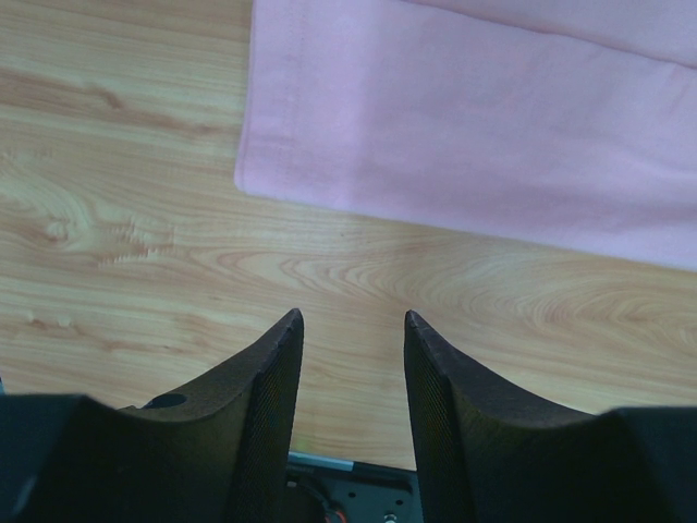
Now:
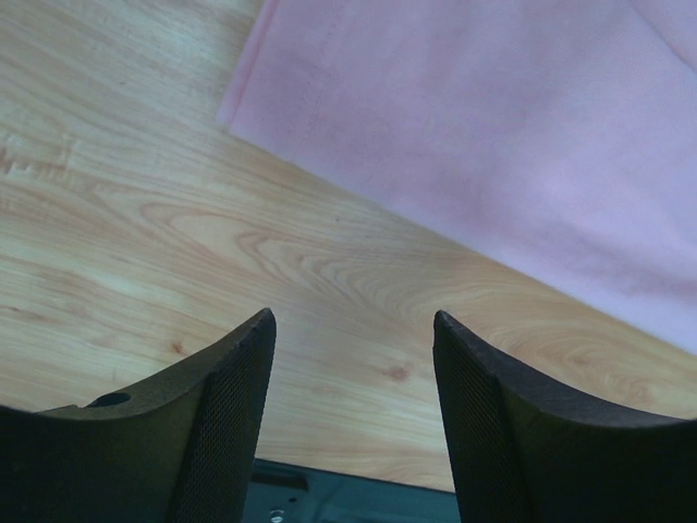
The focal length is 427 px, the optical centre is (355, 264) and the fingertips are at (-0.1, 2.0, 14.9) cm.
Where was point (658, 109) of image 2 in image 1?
[552, 72]
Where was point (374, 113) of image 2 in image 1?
[330, 153]
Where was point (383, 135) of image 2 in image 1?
[340, 165]
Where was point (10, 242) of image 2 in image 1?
[155, 300]
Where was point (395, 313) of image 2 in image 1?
[418, 301]
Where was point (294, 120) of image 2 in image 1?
[277, 173]
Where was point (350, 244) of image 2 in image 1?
[358, 251]
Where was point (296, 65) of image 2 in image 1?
[271, 141]
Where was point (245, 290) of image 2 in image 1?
[298, 304]
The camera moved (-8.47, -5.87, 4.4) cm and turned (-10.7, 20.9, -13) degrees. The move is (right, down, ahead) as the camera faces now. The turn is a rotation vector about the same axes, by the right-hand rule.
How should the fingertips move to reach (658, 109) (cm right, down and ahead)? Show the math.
In image 1: (552, 72)
Lens distortion: small
With the camera's turn undone = (552, 72) rotated by (10.7, -20.9, 13) degrees = (439, 29)
Parallax in x = 439 - 658 = -219 px
Pixels from centre = 439 - 355 = 84 px
Depth = (focal length * move right - pixels from centre * move ahead) / parallax = (427 * (-8.47) - 84 * 4.4) / (-219) = (-3616.69 - 369.6) / (-219) = -3986.29 / (-219) = 18.2 cm
Right of the camera: about 13.1 cm
Down from the camera: about -6.7 cm
Offset = (right, down, depth) - fingertips = (13.1, -6.7, 18.2) - (-0.1, 2.0, 14.9) = (13.2, -8.7, 3.3) cm
Would the fingertips close on that exact spot? no
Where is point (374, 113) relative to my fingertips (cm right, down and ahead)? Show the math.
In image 1: (330, 153)
Lens distortion: small
With the camera's turn undone = (330, 153) rotated by (10.7, -20.9, 13) degrees = (197, 25)
Parallax in x = 197 - 374 = -177 px
Pixels from centre = 197 - 355 = -158 px
Depth = (focal length * move right - pixels from centre * move ahead) / parallax = (427 * (-8.47) - (-158) * 4.4) / (-177) = (-3616.69 - (-695.2)) / (-177) = -2921.49 / (-177) = 16.5 cm
Right of the camera = (x - centre x) * depth / focal length = (374 - 355) * 16.5 / 427 = 0.7 cm
Down from the camera = (y - centre y) * depth / focal length = (113 - 264) * 16.5 / 427 = -5.8 cm
Offset = (right, down, depth) - fingertips = (0.7, -5.8, 16.5) - (-0.1, 2.0, 14.9) = (0.8, -7.8, 1.6) cm
Would the fingertips close on that exact spot? no
